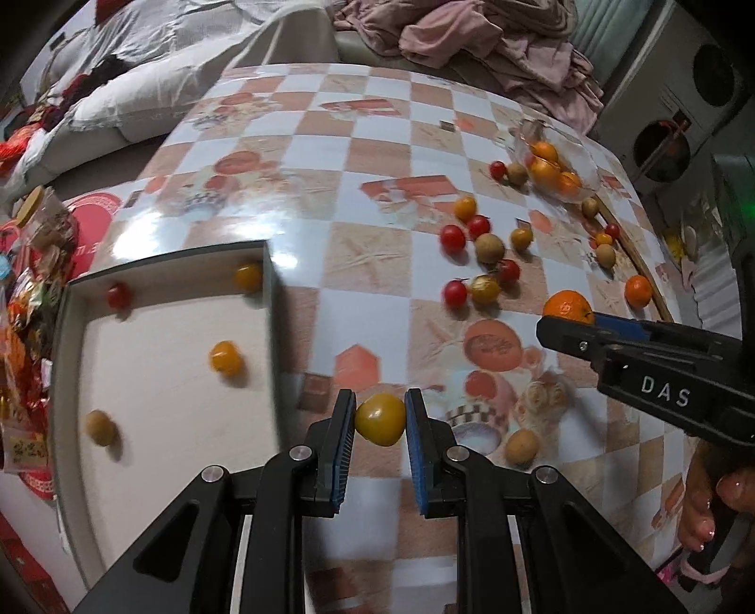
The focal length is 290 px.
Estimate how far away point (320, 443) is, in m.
0.086
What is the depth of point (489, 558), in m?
0.042
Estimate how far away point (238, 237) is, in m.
0.213
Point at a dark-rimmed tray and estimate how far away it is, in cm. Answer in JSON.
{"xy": [181, 409], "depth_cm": 15.7}
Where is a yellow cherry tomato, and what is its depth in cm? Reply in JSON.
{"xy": [381, 420], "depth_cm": 10.6}
